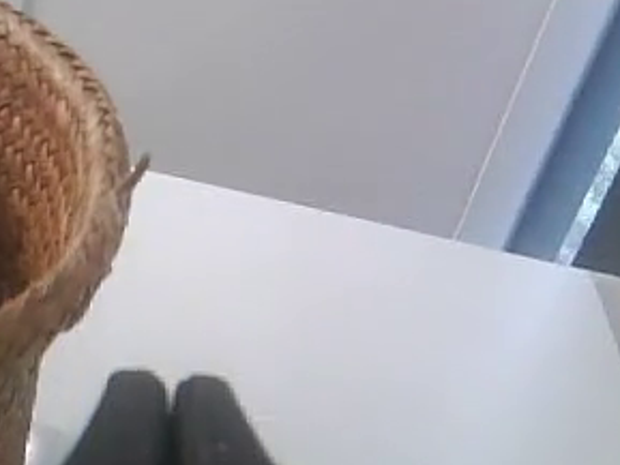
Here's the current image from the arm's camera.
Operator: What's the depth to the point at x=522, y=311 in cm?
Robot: 72.2 centimetres
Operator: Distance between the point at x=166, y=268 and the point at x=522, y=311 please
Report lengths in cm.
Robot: 23.5 centimetres
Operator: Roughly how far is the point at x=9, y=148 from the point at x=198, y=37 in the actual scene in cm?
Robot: 43.9 centimetres
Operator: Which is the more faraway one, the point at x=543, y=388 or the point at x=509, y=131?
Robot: the point at x=509, y=131
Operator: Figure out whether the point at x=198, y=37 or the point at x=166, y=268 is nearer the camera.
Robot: the point at x=166, y=268
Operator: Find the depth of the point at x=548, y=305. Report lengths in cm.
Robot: 73.4 centimetres
